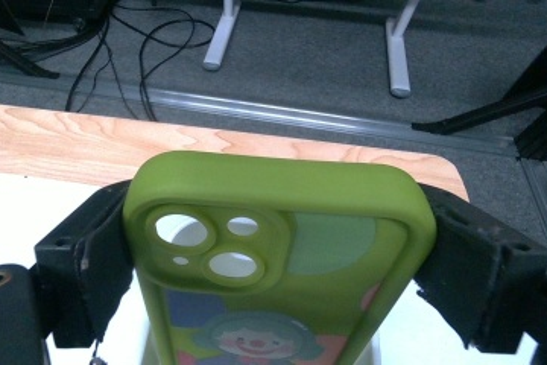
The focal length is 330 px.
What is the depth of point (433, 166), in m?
0.332
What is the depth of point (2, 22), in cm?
125.0
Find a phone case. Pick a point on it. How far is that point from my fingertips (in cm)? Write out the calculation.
Where the fingertips would meet: pixel (261, 201), depth: about 11.2 cm
Phone case: pixel (281, 245), depth: about 7.6 cm
Forward = object depth - fingertip depth = 7.6 - 11.2 = -3.6 cm
Right of the fingertips: about 0.2 cm
Down from the fingertips: about 0.8 cm
Distance = sqrt(forward^2 + right^2 + down^2) = sqrt((-3.6)^2 + 0.2^2 + 0.8^2) = 3.7 cm
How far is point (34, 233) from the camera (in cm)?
26.0
